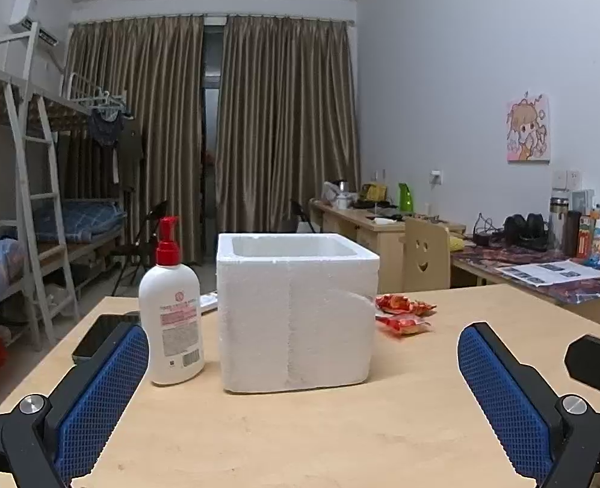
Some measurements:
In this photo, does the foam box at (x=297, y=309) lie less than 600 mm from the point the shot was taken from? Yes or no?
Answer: Yes
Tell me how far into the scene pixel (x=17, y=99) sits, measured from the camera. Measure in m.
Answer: 1.456
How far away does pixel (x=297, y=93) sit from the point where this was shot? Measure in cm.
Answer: 365.6
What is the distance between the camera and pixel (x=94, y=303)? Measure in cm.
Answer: 248.9
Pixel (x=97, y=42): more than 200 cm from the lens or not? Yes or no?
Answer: Yes
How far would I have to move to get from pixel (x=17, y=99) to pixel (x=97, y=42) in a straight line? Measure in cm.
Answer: 235.1
